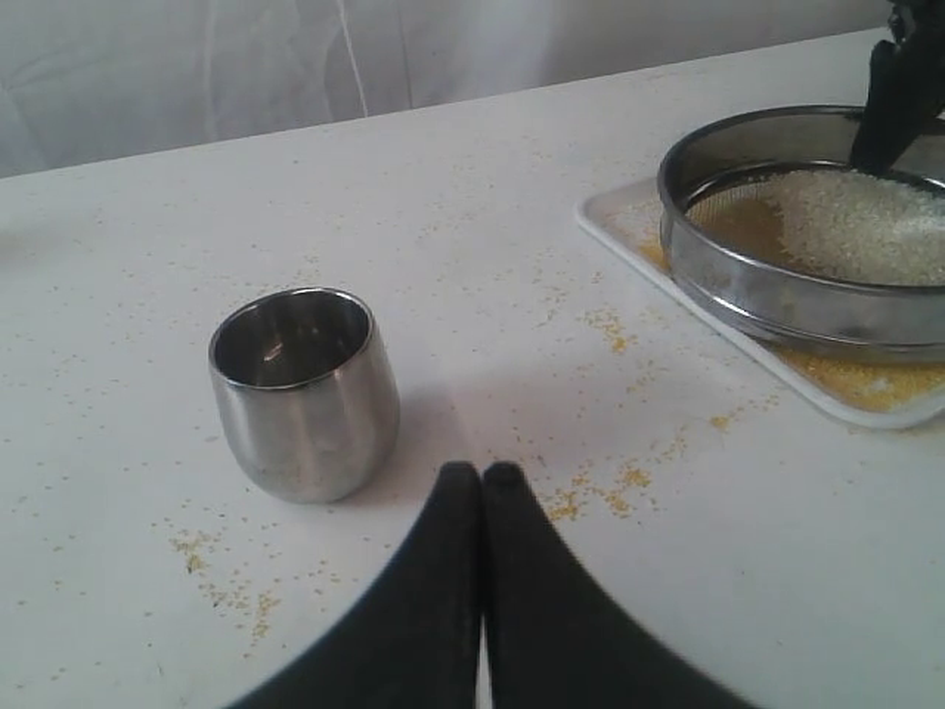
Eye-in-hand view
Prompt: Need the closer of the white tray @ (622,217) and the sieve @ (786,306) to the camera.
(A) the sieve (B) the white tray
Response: A

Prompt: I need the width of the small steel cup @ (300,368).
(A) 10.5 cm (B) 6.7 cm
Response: B

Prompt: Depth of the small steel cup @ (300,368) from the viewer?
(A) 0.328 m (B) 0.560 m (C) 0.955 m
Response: A

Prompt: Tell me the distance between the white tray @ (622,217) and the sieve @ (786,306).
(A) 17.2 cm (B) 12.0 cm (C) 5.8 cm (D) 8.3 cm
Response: A

